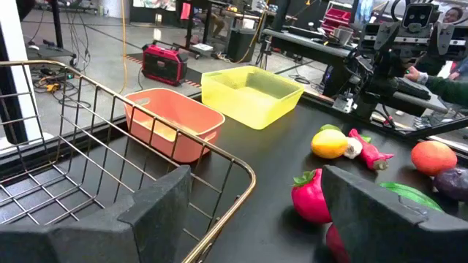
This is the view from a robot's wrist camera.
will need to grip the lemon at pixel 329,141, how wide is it 67 millimetres
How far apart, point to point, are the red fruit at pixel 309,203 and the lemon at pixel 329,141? 196 millimetres
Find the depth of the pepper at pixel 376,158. 459 millimetres
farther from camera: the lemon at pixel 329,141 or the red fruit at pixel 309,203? The lemon
